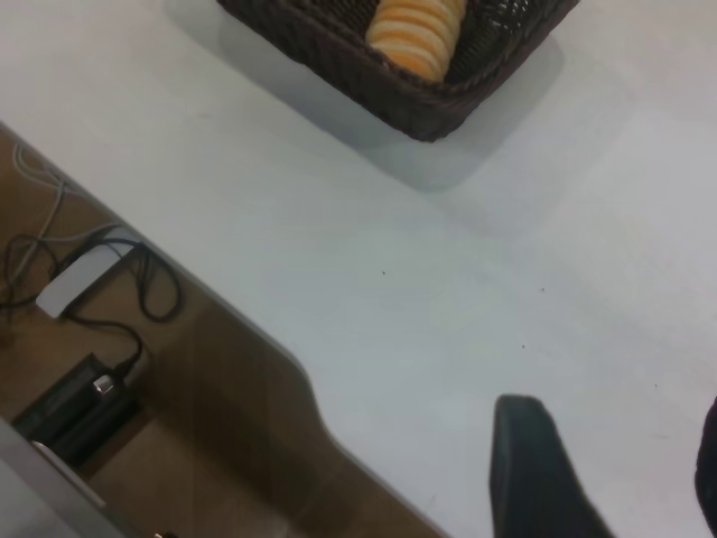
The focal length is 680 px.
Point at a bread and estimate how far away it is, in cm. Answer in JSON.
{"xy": [417, 34], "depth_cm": 48.0}
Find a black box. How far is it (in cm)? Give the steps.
Pixel: (80, 409)
Endpoints: (52, 387), (103, 441)
Apparent size = √((103 - 52)² + (441 - 387)²) = 74 px
Real size ≈ 12.9 cm
Distance = focal length · real size / apparent size = 680 · 12.9 / 74 = 118.5 cm
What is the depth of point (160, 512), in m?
1.163
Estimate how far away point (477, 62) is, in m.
0.549
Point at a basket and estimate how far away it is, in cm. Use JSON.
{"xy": [335, 50], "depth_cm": 44.3}
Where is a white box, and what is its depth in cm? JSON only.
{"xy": [80, 280], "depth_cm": 133.5}
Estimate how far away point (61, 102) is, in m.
0.510
